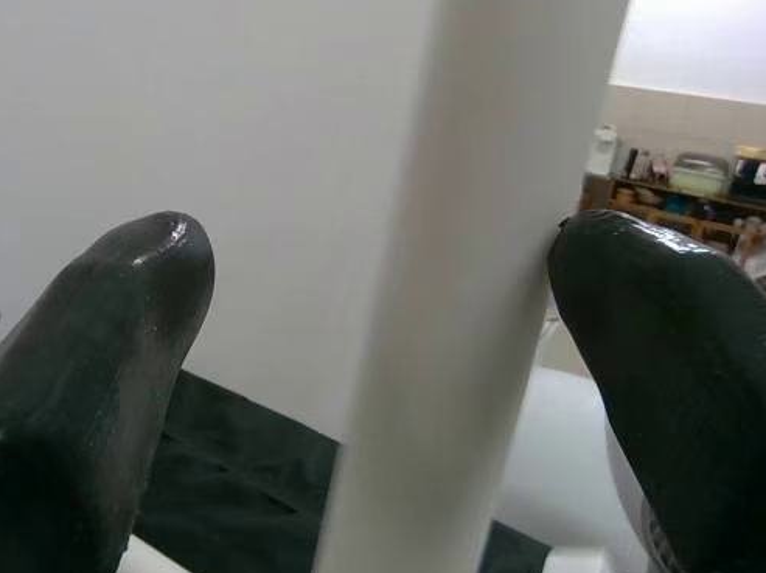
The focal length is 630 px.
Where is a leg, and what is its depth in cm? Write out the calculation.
Pixel: (488, 210)
Opposite edges: (401, 190), (554, 223)
Apparent span = √((554 - 401)² + (223 - 190)²) = 157 px
Actual span ≈ 2.4 cm
Depth = focal length · actual span / apparent span = 630 · 2.4 / 157 = 9.6 cm
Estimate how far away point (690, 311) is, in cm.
6.7
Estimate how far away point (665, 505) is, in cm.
7.2
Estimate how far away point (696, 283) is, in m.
0.070
